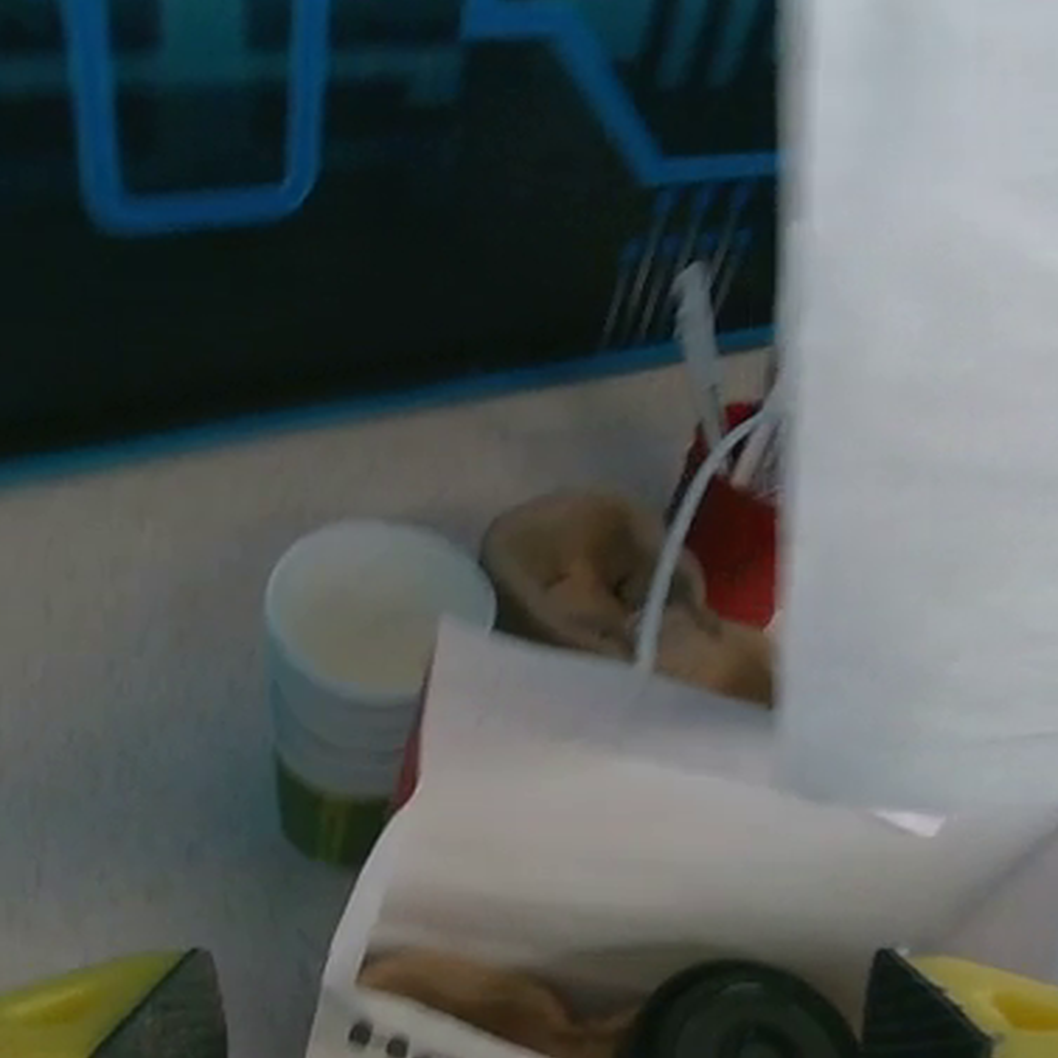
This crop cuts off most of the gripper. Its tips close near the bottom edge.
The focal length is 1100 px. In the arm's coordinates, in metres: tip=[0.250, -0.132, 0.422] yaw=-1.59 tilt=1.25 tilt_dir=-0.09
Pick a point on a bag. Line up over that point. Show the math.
Bag: at (593, 834)
Going straight down, the gripper lands: below the image
Gap right in the image ≈ 0.064 m
Gap up in the image ≈ 0.164 m
Image right, in the arm's axes = (cos(yaw), sin(yaw)) = (cos(-1.59), sin(-1.59)) = (-0.019, -1.000)
Image up, in the arm's axes = (-sin(yaw), cos(yaw)) = (1.000, -0.019)
Move = gap right * image right + gap up * image up = 0.064 * (-0.019, -1.000) + 0.164 * (1.000, -0.019) = (0.163, -0.067) m
New position = tip + move = (0.250, -0.132) + (0.163, -0.067) = (0.413, -0.199) m
Distance to move = sqrt(0.163^2 + (-0.067)^2) = 0.176 m
Lined up already (within 0.02 m)? 0.176 >= 0.02, so no
